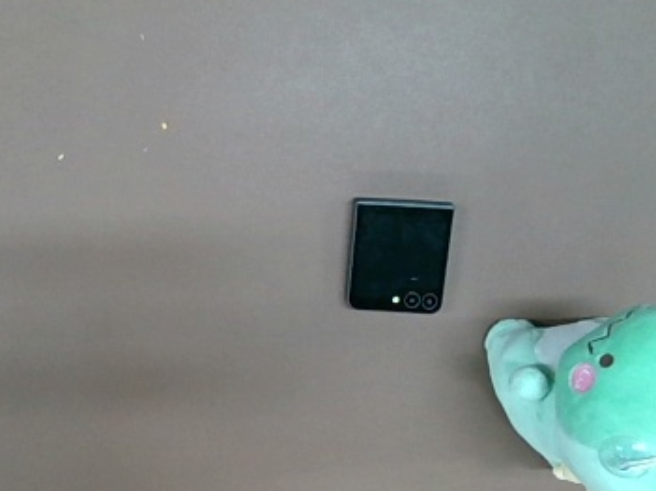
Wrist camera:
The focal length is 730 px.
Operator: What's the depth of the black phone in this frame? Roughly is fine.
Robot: 21 inches
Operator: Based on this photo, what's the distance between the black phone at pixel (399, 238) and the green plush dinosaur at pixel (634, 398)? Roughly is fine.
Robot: 8 inches
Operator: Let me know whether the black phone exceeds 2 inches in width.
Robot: yes
